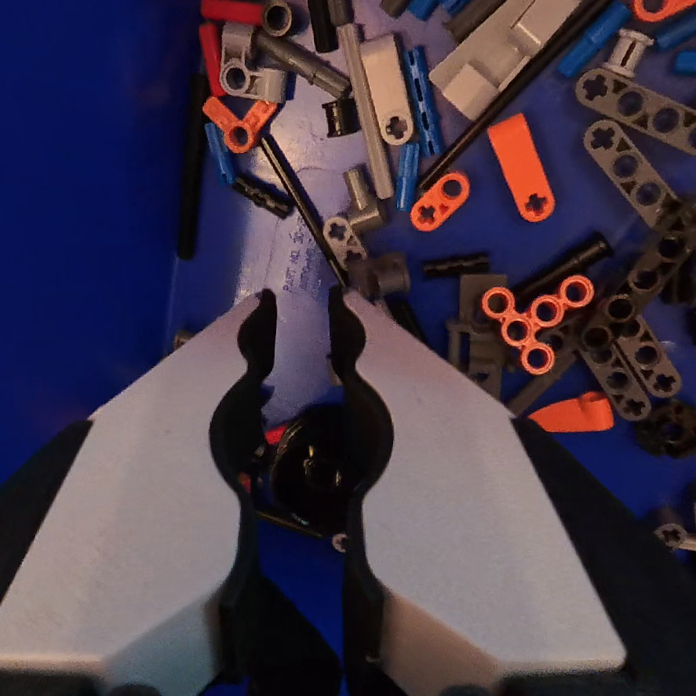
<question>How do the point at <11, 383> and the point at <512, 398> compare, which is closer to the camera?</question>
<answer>The point at <11, 383></answer>
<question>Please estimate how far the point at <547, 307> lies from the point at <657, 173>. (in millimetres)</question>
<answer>37 mm</answer>
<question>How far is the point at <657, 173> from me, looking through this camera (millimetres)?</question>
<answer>141 mm</answer>
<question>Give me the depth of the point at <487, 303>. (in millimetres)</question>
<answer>154 mm</answer>
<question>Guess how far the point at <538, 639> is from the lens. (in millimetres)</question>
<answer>66 mm</answer>
